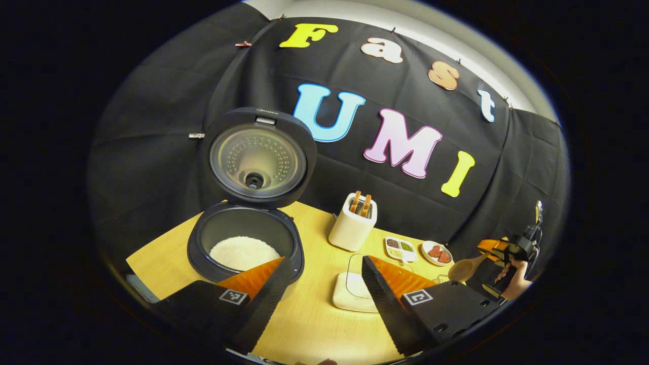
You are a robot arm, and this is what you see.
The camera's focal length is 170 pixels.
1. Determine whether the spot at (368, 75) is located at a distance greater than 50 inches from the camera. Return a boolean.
false
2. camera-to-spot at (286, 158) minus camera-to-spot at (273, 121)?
roughly 3.0 inches
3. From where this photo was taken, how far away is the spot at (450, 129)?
roughly 24.0 inches
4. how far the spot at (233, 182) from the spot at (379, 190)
roughly 25.6 inches
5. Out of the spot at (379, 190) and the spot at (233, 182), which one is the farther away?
the spot at (379, 190)
